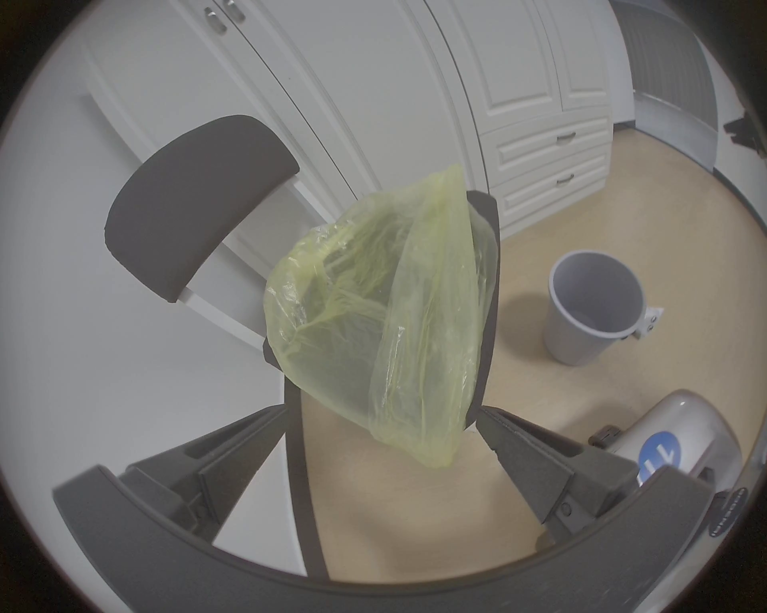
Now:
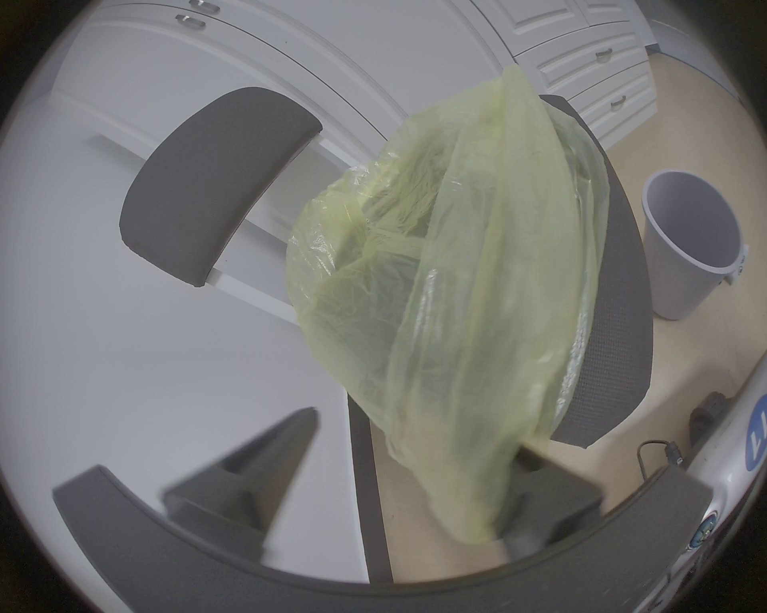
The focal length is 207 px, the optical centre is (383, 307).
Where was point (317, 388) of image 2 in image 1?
[256, 401]
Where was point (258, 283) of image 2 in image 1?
[209, 293]
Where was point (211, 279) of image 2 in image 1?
[183, 297]
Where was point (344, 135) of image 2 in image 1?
[316, 179]
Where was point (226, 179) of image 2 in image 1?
[209, 209]
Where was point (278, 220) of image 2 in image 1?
[242, 240]
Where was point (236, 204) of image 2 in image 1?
[214, 234]
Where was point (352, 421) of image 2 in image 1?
[286, 435]
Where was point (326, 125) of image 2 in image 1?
[303, 166]
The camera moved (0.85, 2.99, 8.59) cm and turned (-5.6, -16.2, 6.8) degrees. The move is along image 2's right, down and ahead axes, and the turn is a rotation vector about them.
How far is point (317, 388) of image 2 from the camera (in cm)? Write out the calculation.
Match in image 1: (256, 401)
Lens distortion: too large to triangulate
Estimated depth ≈ 63.0 cm
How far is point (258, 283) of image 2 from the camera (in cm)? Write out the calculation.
Match in image 1: (209, 293)
Lens distortion: too large to triangulate
Estimated depth ≈ 65.3 cm
